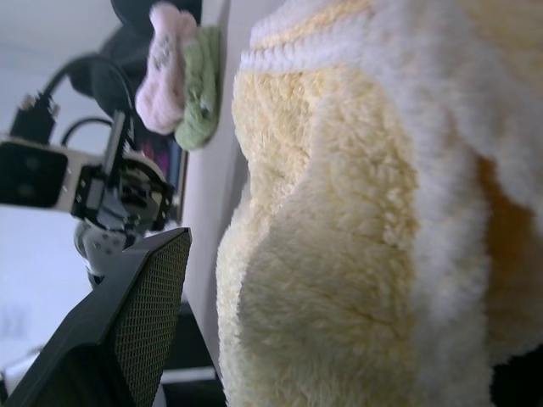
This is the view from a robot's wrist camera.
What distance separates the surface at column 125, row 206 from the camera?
The distance from the camera to the surface at column 125, row 206 is 23.7 cm.
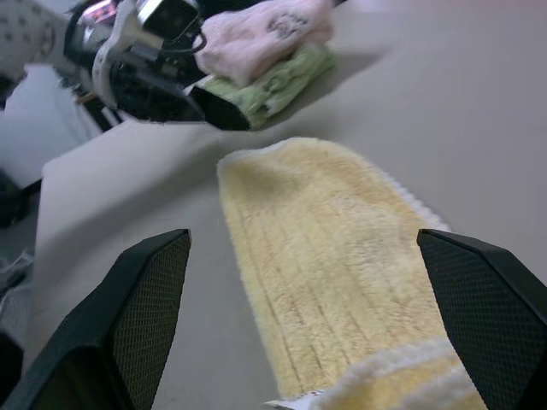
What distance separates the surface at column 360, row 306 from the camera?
The distance from the camera to the surface at column 360, row 306 is 17.5 cm.
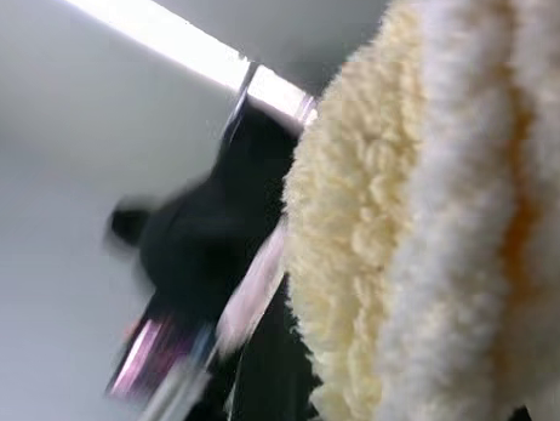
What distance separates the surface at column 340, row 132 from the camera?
The distance from the camera to the surface at column 340, row 132 is 6.5 cm.
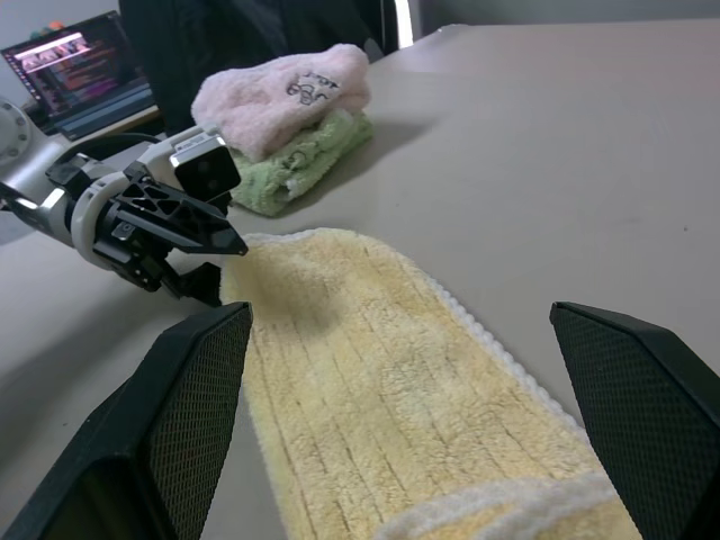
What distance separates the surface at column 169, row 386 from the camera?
The distance from the camera to the surface at column 169, row 386 is 6.3 cm.
